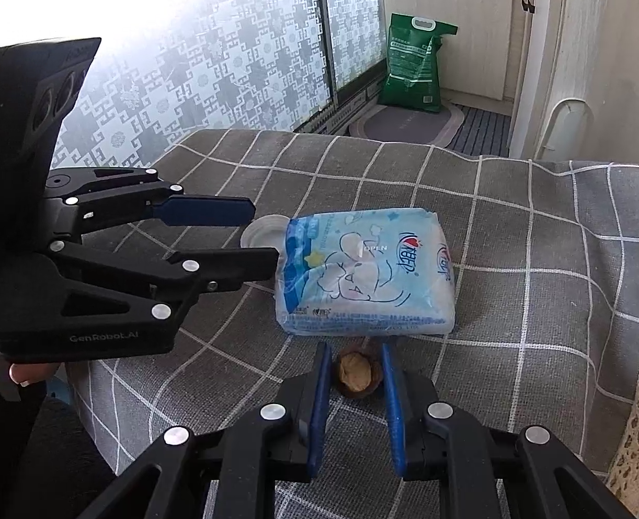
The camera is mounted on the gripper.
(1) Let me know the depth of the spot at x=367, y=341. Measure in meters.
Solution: Somewhere near 0.124 m.
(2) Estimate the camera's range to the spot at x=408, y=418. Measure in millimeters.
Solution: It's roughly 74 mm from the lens.
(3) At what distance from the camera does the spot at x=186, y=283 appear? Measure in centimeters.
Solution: Looks like 11.6 cm.
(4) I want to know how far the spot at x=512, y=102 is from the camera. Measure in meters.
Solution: Depth: 1.052 m.
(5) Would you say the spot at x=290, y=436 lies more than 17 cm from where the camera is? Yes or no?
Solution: No.
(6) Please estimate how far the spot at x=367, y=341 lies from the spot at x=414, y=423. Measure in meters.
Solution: That's roughly 0.053 m.
